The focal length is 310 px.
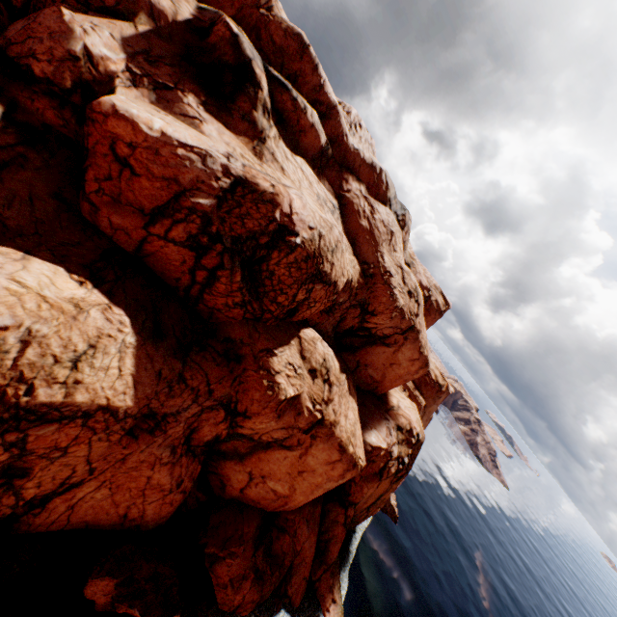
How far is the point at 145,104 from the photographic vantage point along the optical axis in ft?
57.2

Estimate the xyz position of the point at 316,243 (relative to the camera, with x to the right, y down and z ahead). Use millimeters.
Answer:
(538, -4275, 20266)

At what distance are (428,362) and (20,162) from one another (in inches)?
1497

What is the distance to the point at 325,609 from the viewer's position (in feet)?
96.7

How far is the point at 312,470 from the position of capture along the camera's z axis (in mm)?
24703

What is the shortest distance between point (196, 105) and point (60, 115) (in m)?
7.38

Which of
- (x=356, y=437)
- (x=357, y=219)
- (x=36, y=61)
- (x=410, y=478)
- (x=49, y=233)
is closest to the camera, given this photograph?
(x=49, y=233)

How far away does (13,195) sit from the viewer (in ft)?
45.0

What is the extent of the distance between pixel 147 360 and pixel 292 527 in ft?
69.8

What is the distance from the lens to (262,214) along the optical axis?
17.9 meters

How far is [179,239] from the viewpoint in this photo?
16750mm

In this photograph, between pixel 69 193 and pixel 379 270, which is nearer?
pixel 69 193

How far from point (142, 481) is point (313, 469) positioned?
12.5 meters

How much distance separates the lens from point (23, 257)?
40.2ft

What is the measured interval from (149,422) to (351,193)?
25194mm

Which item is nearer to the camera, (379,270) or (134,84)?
(134,84)

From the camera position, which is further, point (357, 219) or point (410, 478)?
point (410, 478)

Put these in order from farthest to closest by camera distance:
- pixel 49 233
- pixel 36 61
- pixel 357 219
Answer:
pixel 357 219
pixel 36 61
pixel 49 233

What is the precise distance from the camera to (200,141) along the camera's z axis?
56.7 ft

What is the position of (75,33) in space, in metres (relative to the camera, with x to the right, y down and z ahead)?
(-11.54, -13.64, 15.29)

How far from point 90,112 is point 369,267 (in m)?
23.1

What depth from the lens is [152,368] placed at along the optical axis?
14.9 meters

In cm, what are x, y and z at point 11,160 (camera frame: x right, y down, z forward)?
(-1362, -678, 1413)
